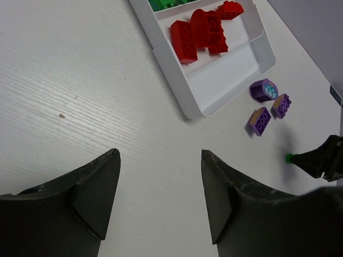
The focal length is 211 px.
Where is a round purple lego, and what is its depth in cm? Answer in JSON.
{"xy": [264, 89], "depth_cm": 45.0}
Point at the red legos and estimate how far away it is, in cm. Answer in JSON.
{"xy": [200, 32], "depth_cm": 35.6}
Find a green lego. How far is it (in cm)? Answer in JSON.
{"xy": [289, 157], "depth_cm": 53.4}
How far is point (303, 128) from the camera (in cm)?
60.3
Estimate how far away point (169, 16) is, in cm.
35.1
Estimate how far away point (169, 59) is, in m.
0.316
